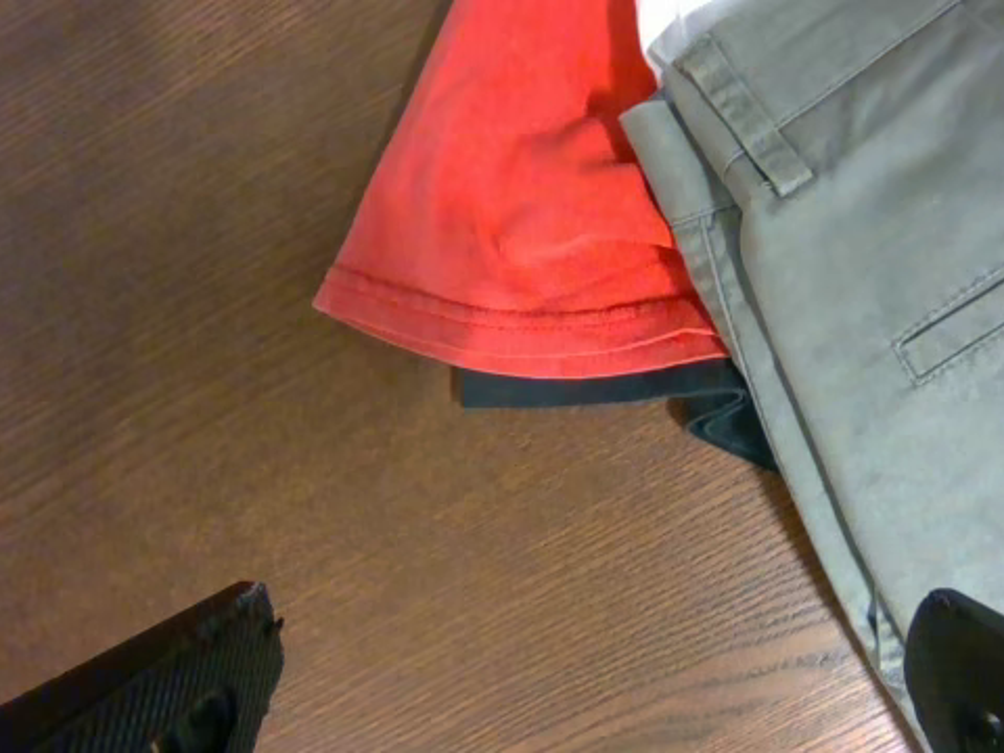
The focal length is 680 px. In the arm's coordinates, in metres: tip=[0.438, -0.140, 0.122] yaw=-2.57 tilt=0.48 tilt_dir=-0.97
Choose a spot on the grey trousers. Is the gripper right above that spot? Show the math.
Grey trousers: pixel (959, 176)
Where the gripper would land: (600, 498)
Offset right in the picture ≈ 0.099 m
Offset up in the picture ≈ 0.093 m
Picture right, in the arm's axes = (cos(yaw), sin(yaw)) = (cos(-2.57), sin(-2.57)) = (-0.841, -0.541)
Picture up, in the arm's axes = (-sin(yaw), cos(yaw)) = (0.541, -0.841)
Move = offset right × picture right + offset up × picture up = 0.099 × (-0.841, -0.541) + 0.093 × (0.541, -0.841) = (-0.033, -0.132) m
New position = tip + move = (0.438, -0.140) + (-0.033, -0.132) = (0.405, -0.272) m
Length of the move = √((-0.033)² + (-0.132)²) = 0.136 m
Lined up (within 0.02 m)? 0.136 ≥ 0.02, so no
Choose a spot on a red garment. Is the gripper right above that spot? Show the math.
Red garment: pixel (507, 270)
Where the gripper would land: (600, 498)
Offset right in the picture ≈ -0.030 m
Offset up in the picture ≈ 0.073 m
Picture right, in the arm's axes = (cos(yaw), sin(yaw)) = (cos(-2.57), sin(-2.57)) = (-0.841, -0.541)
Picture up, in the arm's axes = (-sin(yaw), cos(yaw)) = (0.541, -0.841)
Move = offset right × picture right + offset up × picture up = -0.030 × (-0.841, -0.541) + 0.073 × (0.541, -0.841) = (0.065, -0.045) m
New position = tip + move = (0.438, -0.140) + (0.065, -0.045) = (0.503, -0.185) m
Length of the move = √(0.065² + (-0.045)²) = 0.079 m
Lined up (within 0.02 m)? 0.079 ≥ 0.02, so no
